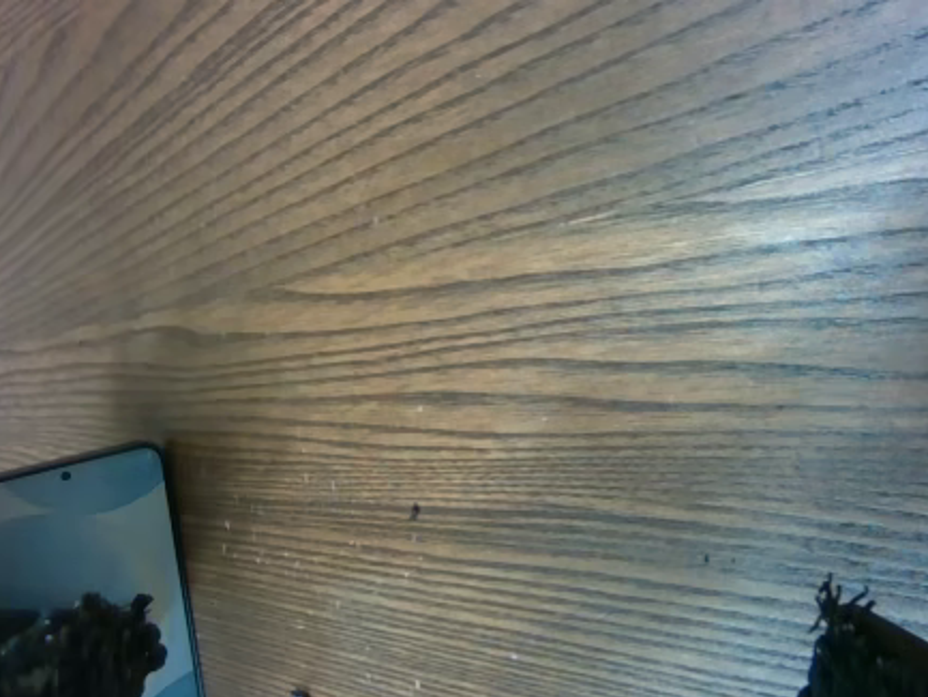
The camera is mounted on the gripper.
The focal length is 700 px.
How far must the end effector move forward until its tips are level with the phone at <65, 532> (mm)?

Looks like 123 millimeters.

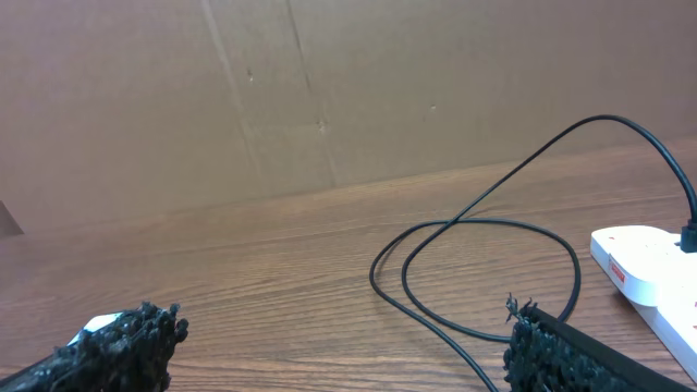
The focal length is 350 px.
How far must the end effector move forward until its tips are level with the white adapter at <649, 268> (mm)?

Looks like 155 millimeters.

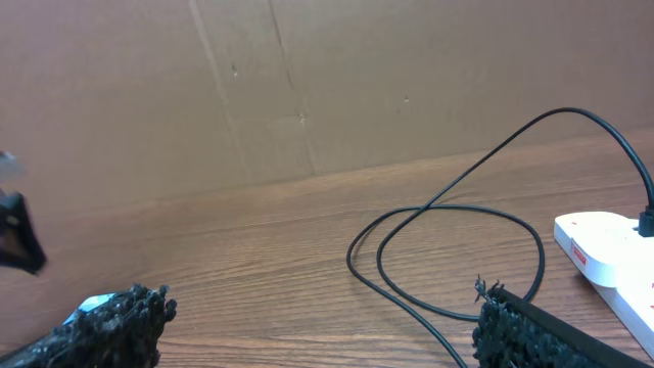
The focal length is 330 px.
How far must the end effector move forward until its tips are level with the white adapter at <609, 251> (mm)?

Looks like 155 millimeters.

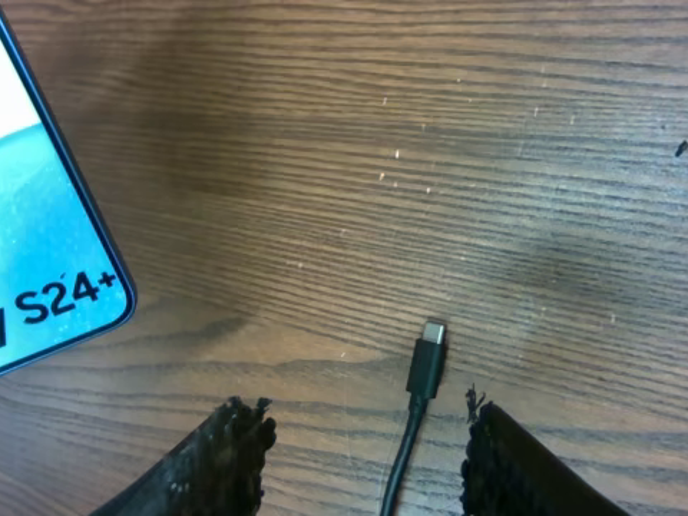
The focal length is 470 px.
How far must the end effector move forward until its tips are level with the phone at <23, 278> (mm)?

Looks like 34 millimeters.

